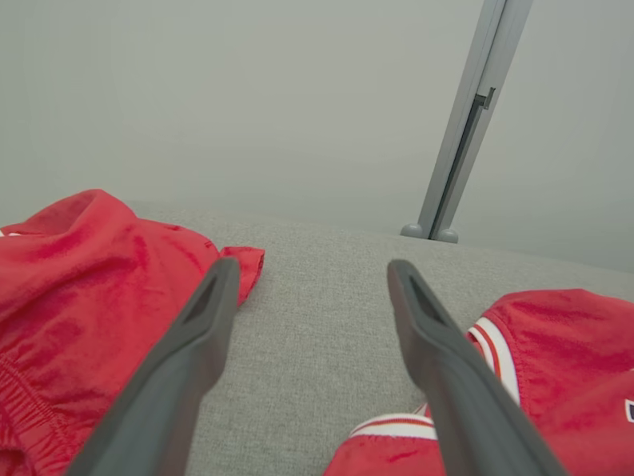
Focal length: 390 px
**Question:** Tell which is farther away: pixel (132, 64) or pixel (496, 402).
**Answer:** pixel (132, 64)

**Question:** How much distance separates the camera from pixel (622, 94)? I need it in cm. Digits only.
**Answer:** 61

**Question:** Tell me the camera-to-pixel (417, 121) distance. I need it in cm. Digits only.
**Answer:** 66

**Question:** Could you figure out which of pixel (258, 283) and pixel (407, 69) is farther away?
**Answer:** pixel (407, 69)

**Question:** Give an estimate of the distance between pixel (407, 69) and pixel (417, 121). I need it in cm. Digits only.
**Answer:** 9

